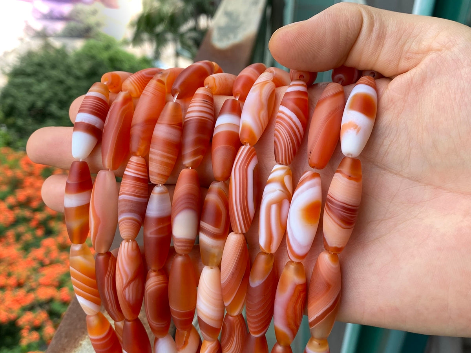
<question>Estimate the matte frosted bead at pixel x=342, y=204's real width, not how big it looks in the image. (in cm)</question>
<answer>Close to 1.0 cm.</answer>
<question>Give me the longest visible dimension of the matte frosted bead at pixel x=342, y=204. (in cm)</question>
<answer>close to 3.0 cm</answer>
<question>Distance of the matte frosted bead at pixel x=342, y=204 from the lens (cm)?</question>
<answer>16.4 cm or so.</answer>
